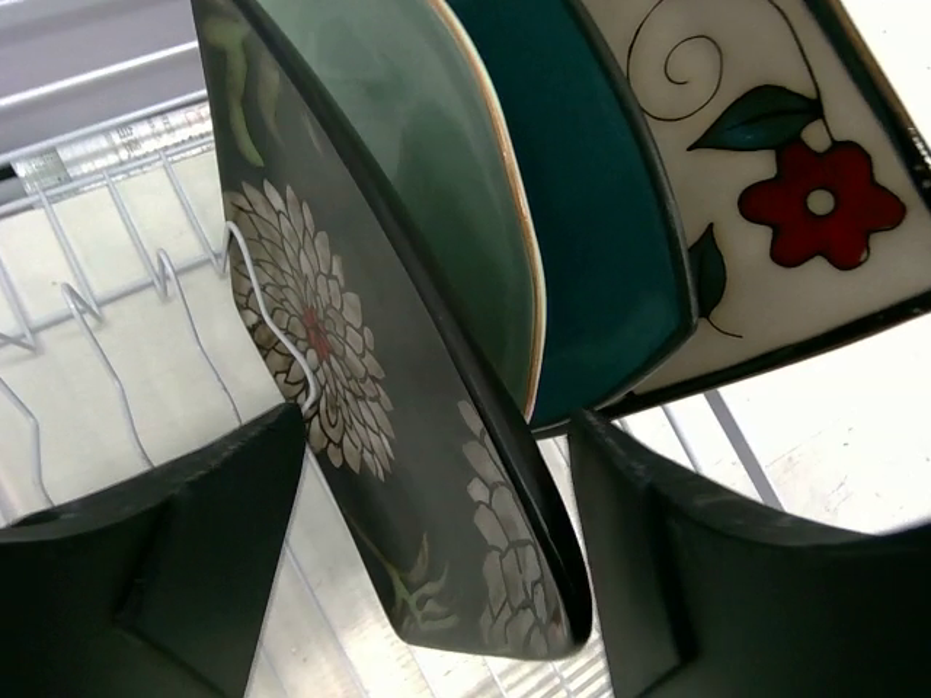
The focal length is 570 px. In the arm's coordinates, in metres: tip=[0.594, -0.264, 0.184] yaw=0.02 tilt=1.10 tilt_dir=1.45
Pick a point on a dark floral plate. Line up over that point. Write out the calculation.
Dark floral plate: at (425, 450)
Spot straight below the gripper: (433, 418)
Offset right in the image ≈ -0.003 m
Offset up in the image ≈ -0.008 m
Image right, in the arm's axes = (cos(yaw), sin(yaw)) = (cos(0.02), sin(0.02)) = (1.000, 0.020)
Image up, in the arm's axes = (-sin(yaw), cos(yaw)) = (-0.020, 1.000)
Move = offset right × image right + offset up × image up = -0.003 × (1.000, 0.020) + (-0.008) × (-0.020, 1.000) = (-0.003, -0.008) m
New position = tip + move = (0.594, -0.264) + (-0.003, -0.008) = (0.591, -0.272) m
Length of the move = √((-0.003)² + (-0.008)²) = 0.009 m
Lined up already (within 0.02 m)? 0.009 < 0.02, so yes
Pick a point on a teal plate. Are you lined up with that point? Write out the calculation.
Teal plate: at (613, 247)
Spot straight below the gripper: (433, 418)
Offset right in the image ≈ 0.052 m
Offset up in the image ≈ 0.051 m
Image right, in the arm's axes = (cos(yaw), sin(yaw)) = (cos(0.02), sin(0.02)) = (1.000, 0.020)
Image up, in the arm's axes = (-sin(yaw), cos(yaw)) = (-0.020, 1.000)
Move = offset right × image right + offset up × image up = 0.052 × (1.000, 0.020) + 0.051 × (-0.020, 1.000) = (0.051, 0.052) m
New position = tip + move = (0.594, -0.264) + (0.051, 0.052) = (0.645, -0.212) m
Length of the move = √(0.051² + 0.052²) = 0.073 m
Lined up (within 0.02 m)? 0.073 ≥ 0.02, so no
